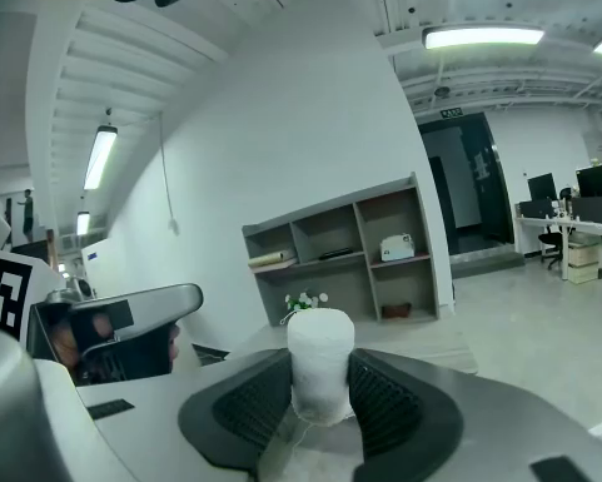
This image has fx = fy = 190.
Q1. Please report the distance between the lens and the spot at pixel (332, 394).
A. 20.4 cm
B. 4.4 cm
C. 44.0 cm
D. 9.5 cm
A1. D

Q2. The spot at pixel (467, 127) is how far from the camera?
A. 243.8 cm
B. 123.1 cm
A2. A

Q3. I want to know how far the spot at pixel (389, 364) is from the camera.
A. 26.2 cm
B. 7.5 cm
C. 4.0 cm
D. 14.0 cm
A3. B

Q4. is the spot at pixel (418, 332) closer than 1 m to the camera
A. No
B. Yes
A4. B

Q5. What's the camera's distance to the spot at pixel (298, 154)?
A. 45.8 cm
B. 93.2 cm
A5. B

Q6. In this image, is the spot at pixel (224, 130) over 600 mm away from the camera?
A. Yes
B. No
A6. A

